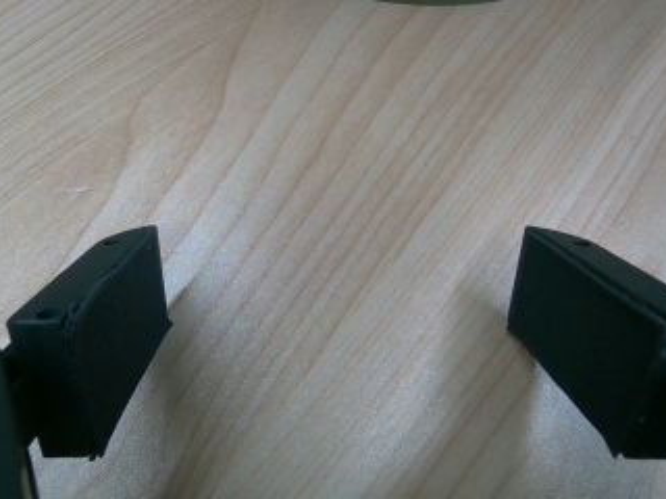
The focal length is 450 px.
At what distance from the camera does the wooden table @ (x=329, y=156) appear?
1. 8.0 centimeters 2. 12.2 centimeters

2

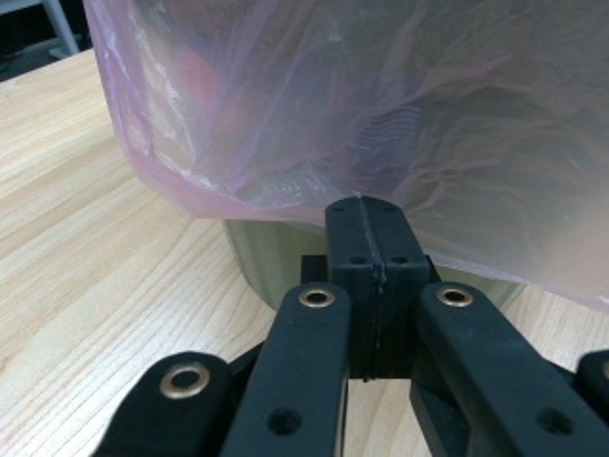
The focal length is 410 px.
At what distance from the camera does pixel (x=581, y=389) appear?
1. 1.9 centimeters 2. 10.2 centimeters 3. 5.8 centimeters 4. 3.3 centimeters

3

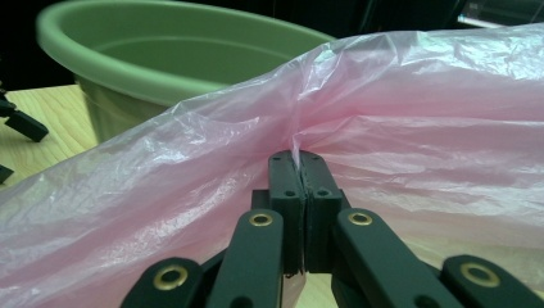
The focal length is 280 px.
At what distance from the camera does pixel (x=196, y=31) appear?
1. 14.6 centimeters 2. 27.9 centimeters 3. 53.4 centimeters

2

